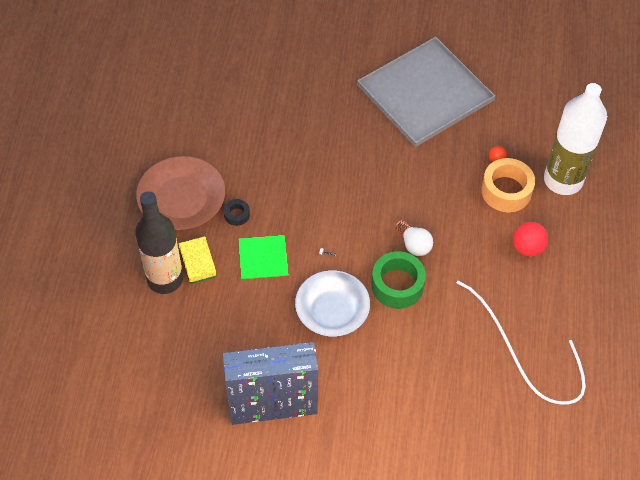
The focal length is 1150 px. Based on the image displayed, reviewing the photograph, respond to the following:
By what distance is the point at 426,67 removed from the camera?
269.1cm

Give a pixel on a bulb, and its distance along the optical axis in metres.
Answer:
[415,238], 2.381 metres

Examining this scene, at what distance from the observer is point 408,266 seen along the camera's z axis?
238.0 centimetres

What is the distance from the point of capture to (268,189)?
250.9 cm

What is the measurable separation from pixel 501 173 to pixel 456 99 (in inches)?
9.13

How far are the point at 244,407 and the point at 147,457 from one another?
21.3cm

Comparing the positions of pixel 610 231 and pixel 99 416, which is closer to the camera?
pixel 99 416

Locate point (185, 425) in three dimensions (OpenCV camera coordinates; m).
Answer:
(-0.260, 0.359, 2.219)

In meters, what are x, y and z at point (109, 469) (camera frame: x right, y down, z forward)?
(-0.399, 0.435, 2.171)

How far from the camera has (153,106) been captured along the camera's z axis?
262.6 centimetres

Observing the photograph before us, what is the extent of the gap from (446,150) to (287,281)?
1.602 ft

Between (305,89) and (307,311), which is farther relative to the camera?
(305,89)

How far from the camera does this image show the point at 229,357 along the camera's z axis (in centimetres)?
207.1

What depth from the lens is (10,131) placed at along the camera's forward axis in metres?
2.585

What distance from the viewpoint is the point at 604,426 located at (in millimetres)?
2227

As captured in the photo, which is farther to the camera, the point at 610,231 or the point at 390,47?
the point at 390,47

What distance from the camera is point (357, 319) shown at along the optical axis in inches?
91.67

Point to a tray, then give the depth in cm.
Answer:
[425, 91], 265.3 cm

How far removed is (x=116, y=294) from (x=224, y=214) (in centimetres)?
28.6
